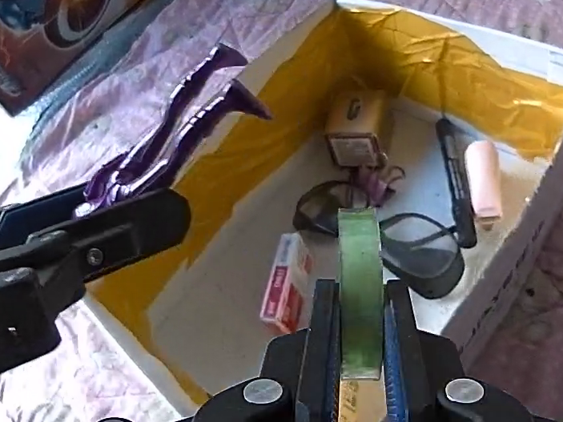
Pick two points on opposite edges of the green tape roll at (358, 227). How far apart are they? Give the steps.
Real size ≈ 4.3 cm
Edge pixels: (360, 210), (360, 378)
Size in pixels = 378 − 210 = 168 px
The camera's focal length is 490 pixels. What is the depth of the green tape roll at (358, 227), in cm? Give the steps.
Depth = focal length × real size ÷ size in pixels = 490 × 4.3 ÷ 168 = 12.5 cm
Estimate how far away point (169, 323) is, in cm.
36.2
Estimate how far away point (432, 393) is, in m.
0.080
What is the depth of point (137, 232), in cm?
13.7
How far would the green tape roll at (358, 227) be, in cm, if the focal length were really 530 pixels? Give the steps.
Depth = focal length × real size ÷ size in pixels = 530 × 4.3 ÷ 168 = 13.6 cm
